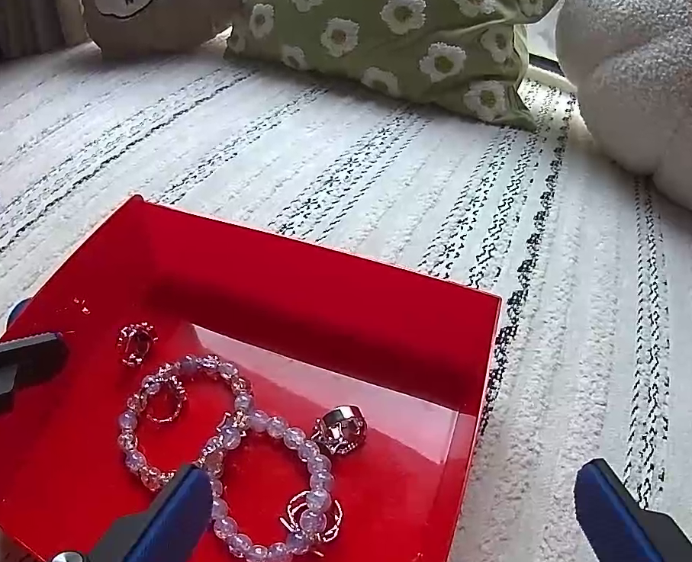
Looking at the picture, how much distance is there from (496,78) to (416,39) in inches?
3.73

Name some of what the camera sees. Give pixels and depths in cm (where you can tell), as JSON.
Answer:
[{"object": "silver charm", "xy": [344, 428], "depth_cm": 20.3}, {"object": "small ring", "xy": [136, 342]}]

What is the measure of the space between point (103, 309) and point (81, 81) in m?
0.505

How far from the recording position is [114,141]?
41.6 cm

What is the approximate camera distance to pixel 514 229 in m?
0.330

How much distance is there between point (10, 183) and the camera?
376mm

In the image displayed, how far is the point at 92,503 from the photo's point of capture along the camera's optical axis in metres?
0.179

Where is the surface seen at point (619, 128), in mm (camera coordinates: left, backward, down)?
(-257, -380, -154)

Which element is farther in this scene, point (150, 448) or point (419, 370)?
point (419, 370)

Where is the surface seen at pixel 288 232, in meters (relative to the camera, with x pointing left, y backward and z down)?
(0.039, -0.317, -0.033)

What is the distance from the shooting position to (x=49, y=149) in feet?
1.357

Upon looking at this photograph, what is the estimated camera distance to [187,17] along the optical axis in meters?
0.552

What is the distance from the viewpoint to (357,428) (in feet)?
0.669

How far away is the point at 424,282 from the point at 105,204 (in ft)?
0.885

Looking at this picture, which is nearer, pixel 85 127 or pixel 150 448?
pixel 150 448

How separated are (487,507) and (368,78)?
0.430 meters

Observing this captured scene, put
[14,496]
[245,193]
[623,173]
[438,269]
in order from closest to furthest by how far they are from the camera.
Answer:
[14,496] → [438,269] → [245,193] → [623,173]

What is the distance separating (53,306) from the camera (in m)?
0.198
